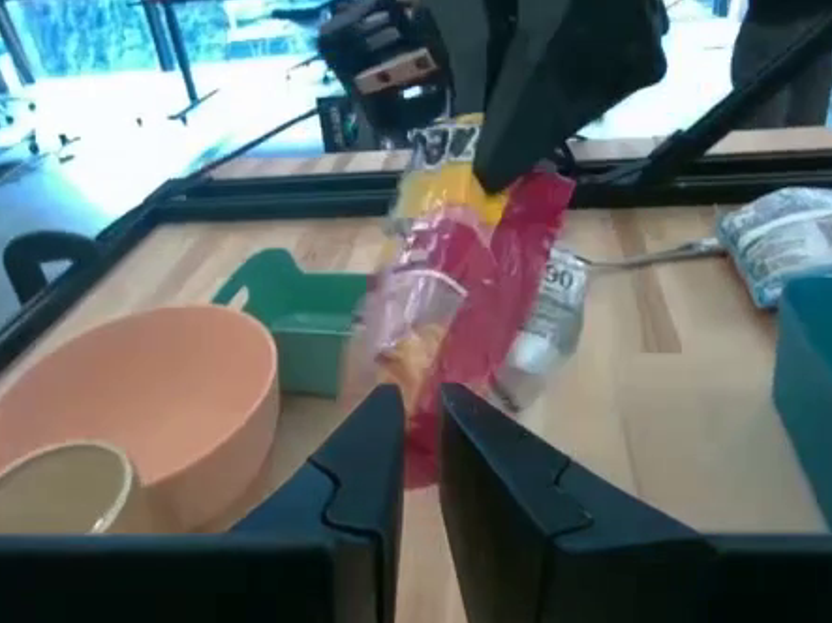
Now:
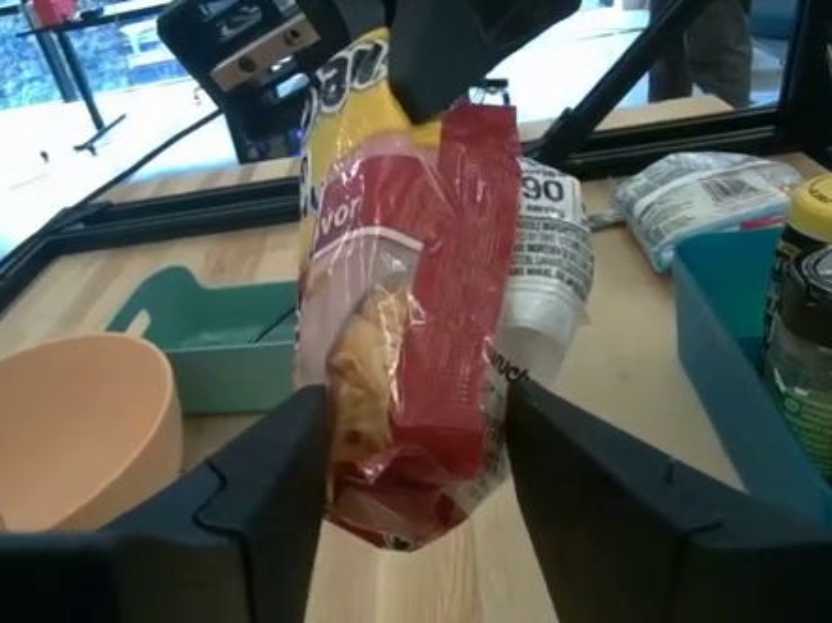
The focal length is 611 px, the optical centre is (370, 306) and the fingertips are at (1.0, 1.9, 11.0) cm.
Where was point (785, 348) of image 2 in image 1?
out of view
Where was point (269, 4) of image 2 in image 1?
[408, 29]
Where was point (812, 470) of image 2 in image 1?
out of view
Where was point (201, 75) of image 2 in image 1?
[345, 79]
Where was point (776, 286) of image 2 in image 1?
out of view
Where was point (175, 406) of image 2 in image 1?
[276, 382]
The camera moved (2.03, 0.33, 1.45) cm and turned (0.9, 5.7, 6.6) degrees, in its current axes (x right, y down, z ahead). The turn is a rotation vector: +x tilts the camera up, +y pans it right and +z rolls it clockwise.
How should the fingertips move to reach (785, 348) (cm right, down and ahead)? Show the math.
In image 1: out of view, so can't triangulate
Estimated depth ≈ 23.3 cm
Right of the camera ≈ 16.1 cm
Down from the camera ≈ 1.6 cm
Offset = (right, down, depth) - fingertips = (16.1, 1.6, 23.3) - (1.0, 1.9, 11.0) = (15.1, -0.3, 12.3) cm
Between the fingers? no
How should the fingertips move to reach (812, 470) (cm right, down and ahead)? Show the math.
In image 1: out of view, so can't triangulate
Estimated depth ≈ 20.0 cm
Right of the camera ≈ 14.7 cm
Down from the camera ≈ 5.4 cm
Offset = (right, down, depth) - fingertips = (14.7, 5.4, 20.0) - (1.0, 1.9, 11.0) = (13.7, 3.5, 9.0) cm
Between the fingers? no
